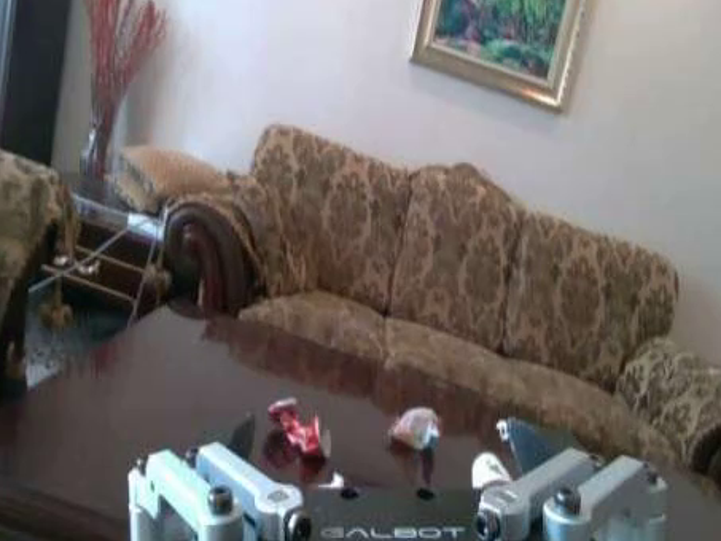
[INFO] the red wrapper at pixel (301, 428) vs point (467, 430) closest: the red wrapper at pixel (301, 428)
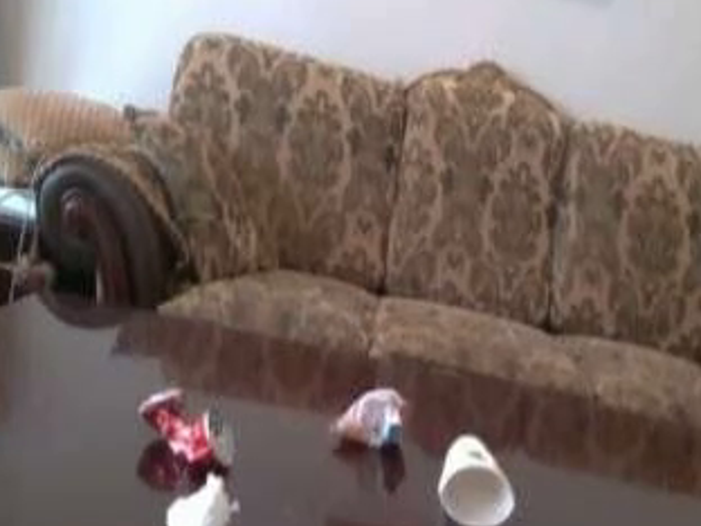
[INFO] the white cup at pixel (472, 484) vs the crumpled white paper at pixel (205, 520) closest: the crumpled white paper
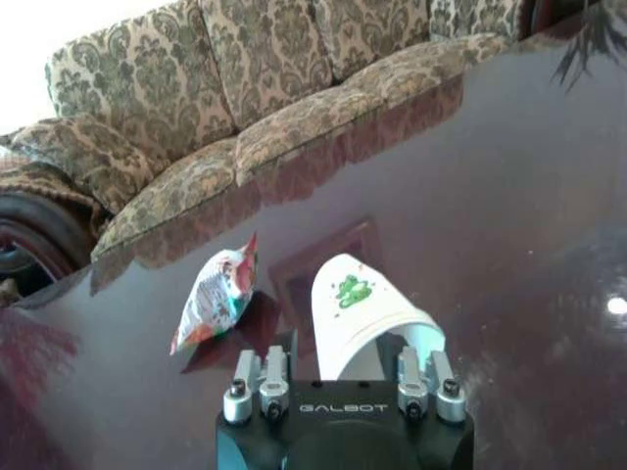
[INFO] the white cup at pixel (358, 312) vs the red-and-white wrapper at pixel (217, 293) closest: the white cup
